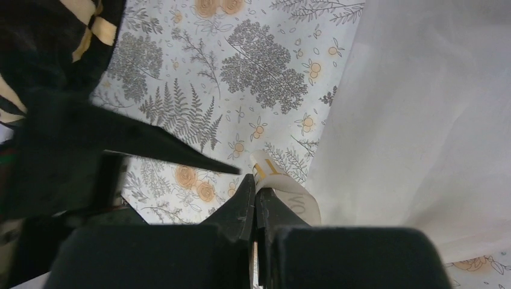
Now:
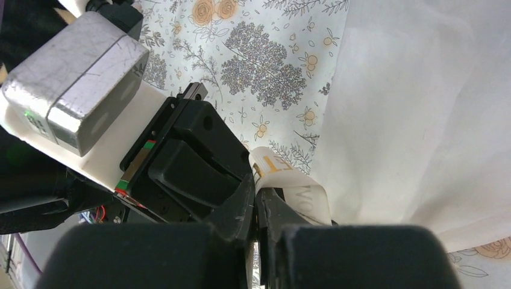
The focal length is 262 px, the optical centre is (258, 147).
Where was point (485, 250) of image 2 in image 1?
[461, 263]
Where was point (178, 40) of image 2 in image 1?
[178, 29]
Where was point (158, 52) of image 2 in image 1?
[155, 39]
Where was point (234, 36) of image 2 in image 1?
[238, 33]
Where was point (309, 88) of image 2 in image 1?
[310, 95]
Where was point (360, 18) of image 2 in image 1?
[372, 36]
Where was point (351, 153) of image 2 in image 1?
[348, 165]
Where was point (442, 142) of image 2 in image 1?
[435, 164]
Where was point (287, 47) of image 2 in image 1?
[291, 52]
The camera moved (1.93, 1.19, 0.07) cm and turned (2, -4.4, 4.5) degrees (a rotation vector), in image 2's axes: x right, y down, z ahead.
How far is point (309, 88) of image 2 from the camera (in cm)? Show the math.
In image 1: (310, 95)
Lens distortion: small
Corrected for the turn = (310, 95) rotated by (-2, 4.4, -4.5) degrees = (327, 99)
Parallax in x = 327 - 309 = 18 px
Pixels from centre = 327 - 258 = 69 px
Depth = (focal length * move right - pixels from centre * move ahead) / parallax = (262 * 1.93 - 69 * 0.07) / 18 = (505.66 - 4.83) / 18 = 500.83 / 18 = 27.8 cm
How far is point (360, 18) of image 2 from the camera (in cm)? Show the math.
In image 1: (372, 36)
Lens distortion: small
Corrected for the turn = (372, 36) rotated by (-2, 4.4, -4.5) degrees = (386, 33)
Parallax in x = 386 - 360 = 26 px
Pixels from centre = 386 - 258 = 128 px
Depth = (focal length * move right - pixels from centre * move ahead) / parallax = (262 * 1.93 - 128 * 0.07) / 26 = (505.66 - 8.96) / 26 = 496.7 / 26 = 19.1 cm
